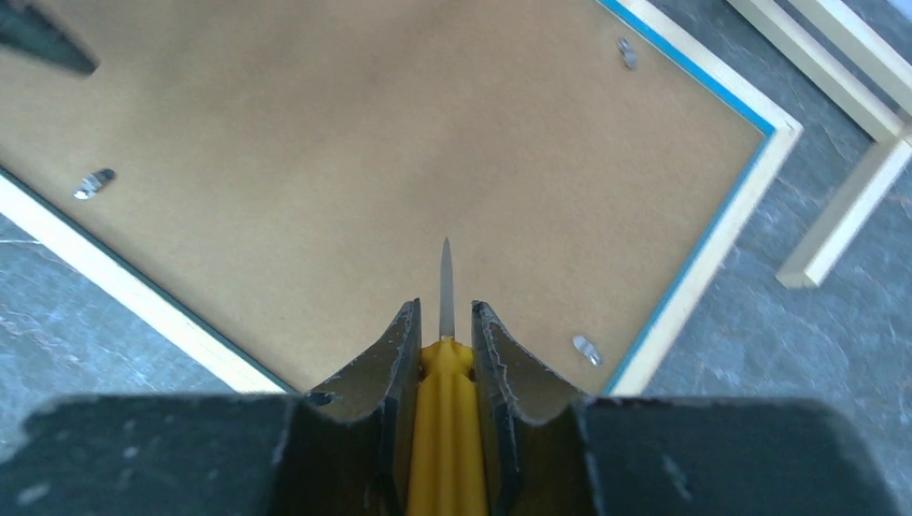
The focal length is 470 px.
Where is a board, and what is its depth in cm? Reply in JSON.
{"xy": [323, 140], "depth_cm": 26.6}
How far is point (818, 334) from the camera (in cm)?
30.4
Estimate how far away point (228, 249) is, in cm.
25.1
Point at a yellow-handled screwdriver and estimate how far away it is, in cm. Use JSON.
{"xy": [443, 430], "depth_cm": 9.2}
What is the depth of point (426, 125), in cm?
27.6
